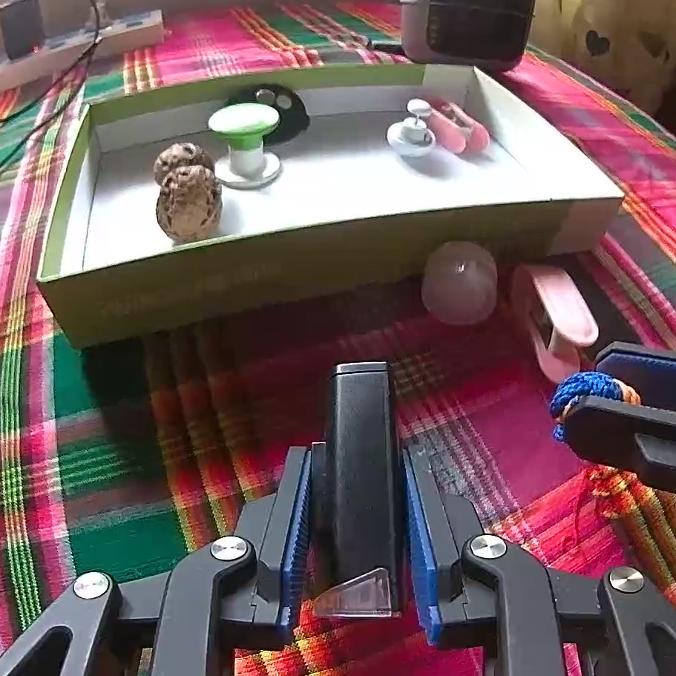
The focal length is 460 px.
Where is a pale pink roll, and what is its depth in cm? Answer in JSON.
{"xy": [460, 280], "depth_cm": 15.2}
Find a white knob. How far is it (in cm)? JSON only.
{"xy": [412, 132], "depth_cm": 22.1}
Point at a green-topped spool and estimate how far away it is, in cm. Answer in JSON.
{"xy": [245, 136], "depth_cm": 18.3}
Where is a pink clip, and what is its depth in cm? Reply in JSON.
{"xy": [556, 314], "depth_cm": 14.5}
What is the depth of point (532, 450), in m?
0.140
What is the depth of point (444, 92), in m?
0.263
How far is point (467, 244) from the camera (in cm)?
15.7
